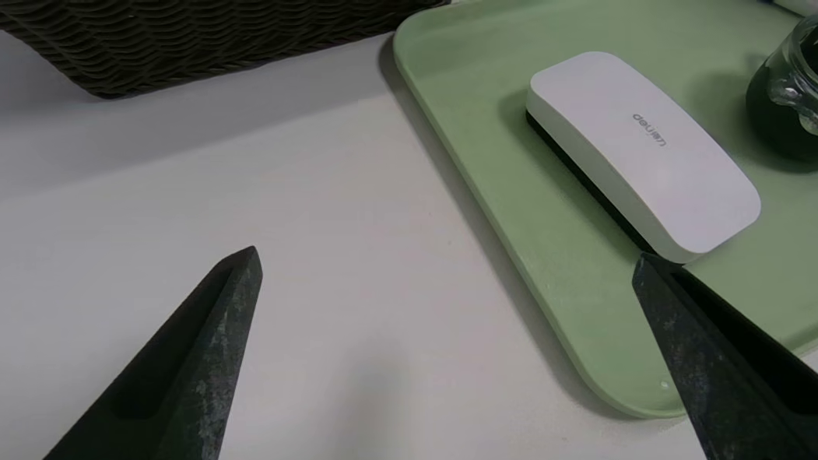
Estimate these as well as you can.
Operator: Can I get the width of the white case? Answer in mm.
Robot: 62 millimetres
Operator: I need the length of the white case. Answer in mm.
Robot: 128 millimetres
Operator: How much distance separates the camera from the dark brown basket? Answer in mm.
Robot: 249 millimetres
